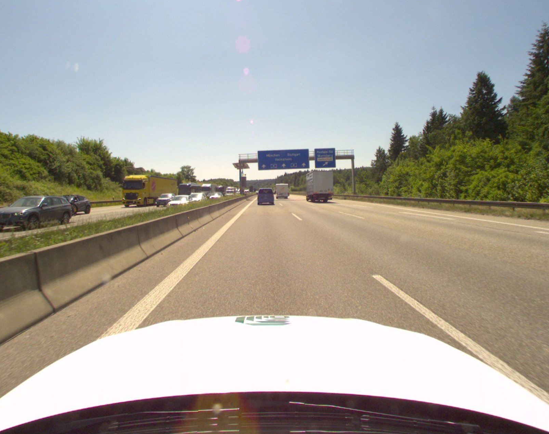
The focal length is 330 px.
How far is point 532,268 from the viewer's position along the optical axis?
6395 millimetres

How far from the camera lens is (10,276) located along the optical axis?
3.72 meters

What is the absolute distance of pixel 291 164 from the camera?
196ft

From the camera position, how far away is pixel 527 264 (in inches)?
266

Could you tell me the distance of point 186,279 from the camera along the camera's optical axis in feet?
19.1

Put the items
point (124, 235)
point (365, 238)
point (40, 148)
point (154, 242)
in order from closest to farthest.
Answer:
point (124, 235), point (154, 242), point (365, 238), point (40, 148)

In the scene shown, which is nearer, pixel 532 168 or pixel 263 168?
pixel 532 168

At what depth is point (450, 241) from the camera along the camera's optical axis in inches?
375

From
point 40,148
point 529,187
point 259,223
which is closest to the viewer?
point 259,223

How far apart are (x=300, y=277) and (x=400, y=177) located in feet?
143

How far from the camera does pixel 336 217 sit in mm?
18319

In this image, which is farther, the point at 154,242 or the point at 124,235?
the point at 154,242

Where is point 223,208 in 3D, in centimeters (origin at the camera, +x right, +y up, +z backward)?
(-382, 64, -2397)

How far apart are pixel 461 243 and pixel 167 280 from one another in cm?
760

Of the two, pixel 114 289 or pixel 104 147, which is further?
pixel 104 147

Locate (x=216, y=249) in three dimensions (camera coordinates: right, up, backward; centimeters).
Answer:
(-156, -83, -871)

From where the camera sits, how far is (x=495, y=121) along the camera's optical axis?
62274 millimetres

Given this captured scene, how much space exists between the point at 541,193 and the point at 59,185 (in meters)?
51.3

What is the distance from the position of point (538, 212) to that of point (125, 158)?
242 feet

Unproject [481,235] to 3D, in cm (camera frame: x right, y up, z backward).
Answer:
(631, -52, -1065)

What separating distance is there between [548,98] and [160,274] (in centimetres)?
5948

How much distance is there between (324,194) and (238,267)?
116 feet

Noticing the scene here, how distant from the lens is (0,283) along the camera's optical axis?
3.59 metres
